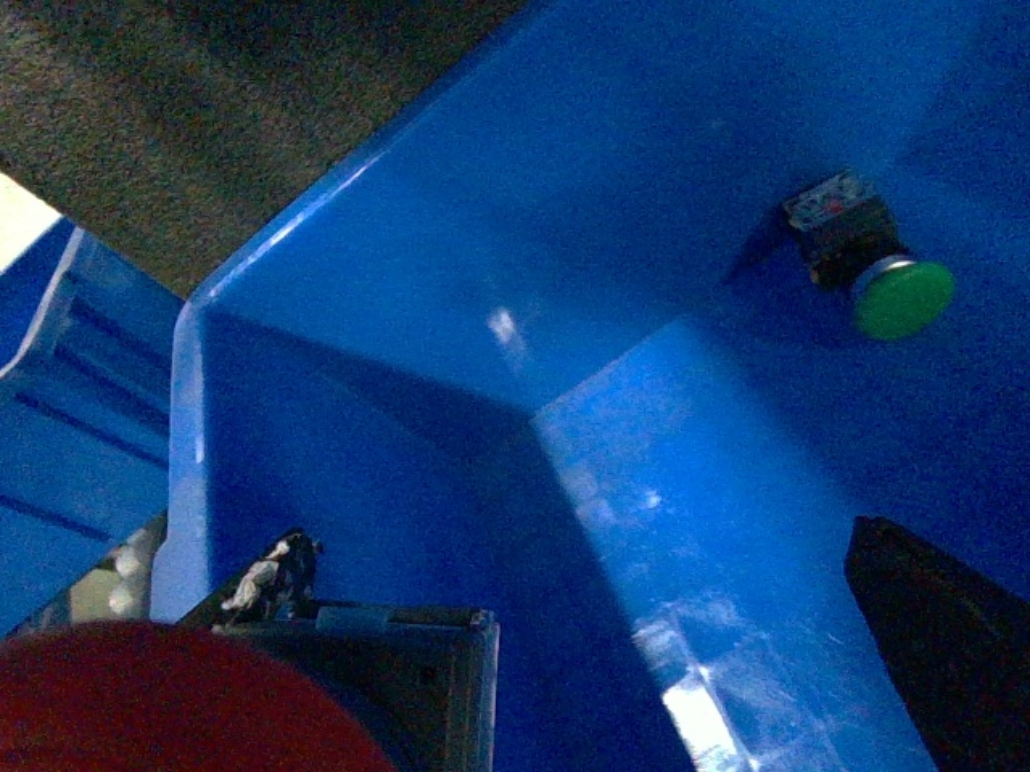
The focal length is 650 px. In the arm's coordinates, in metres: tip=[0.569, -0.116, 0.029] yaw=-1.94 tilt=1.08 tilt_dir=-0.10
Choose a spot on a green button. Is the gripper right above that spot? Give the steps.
Green button: at (910, 296)
Going straight down, the gripper lands at: (772, 651)
Gap right in the image ≈ 0.076 m
Gap up in the image ≈ 0.120 m
Image right, in the arm's axes = (cos(yaw), sin(yaw)) = (cos(-1.94), sin(-1.94)) = (-0.361, -0.933)
Image up, in the arm's axes = (-sin(yaw), cos(yaw)) = (0.933, -0.361)
Move = gap right * image right + gap up * image up = 0.076 * (-0.361, -0.933) + 0.120 * (0.933, -0.361) = (0.085, -0.114) m
Target = tip + move = (0.569, -0.116) + (0.085, -0.114) = (0.654, -0.230) m
Length of the move = sqrt(0.085^2 + (-0.114)^2) = 0.142 m
Lined up (within 0.02 m)? 0.142 >= 0.02, so no
